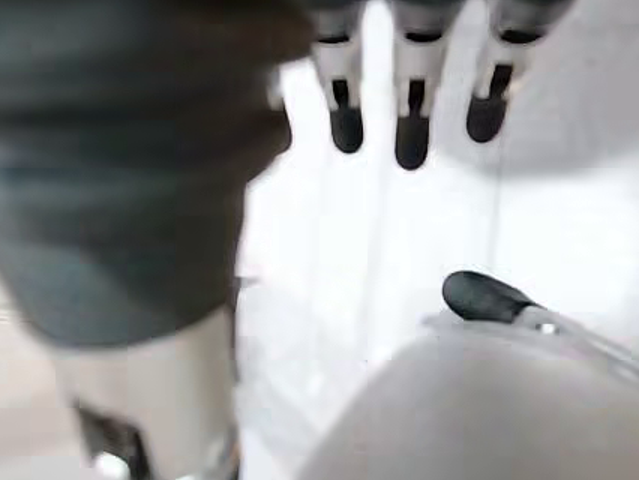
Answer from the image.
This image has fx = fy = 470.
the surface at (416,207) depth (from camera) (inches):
25.2
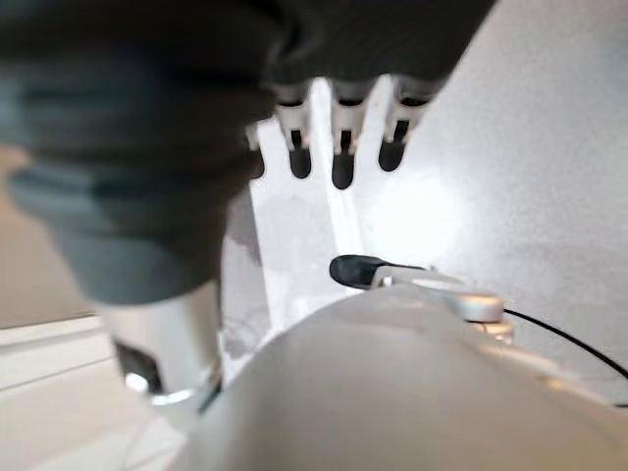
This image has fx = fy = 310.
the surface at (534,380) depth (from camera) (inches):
5.4
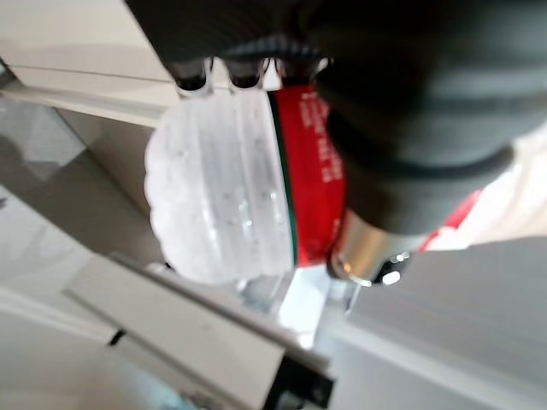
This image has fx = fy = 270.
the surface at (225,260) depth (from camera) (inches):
3.8
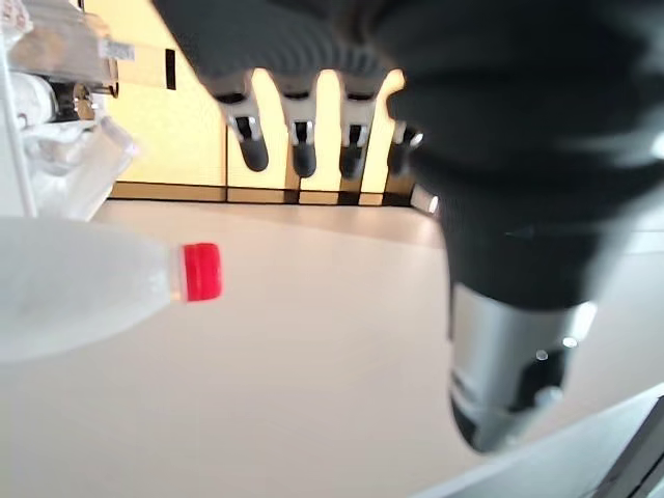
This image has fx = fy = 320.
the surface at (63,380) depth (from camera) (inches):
6.0
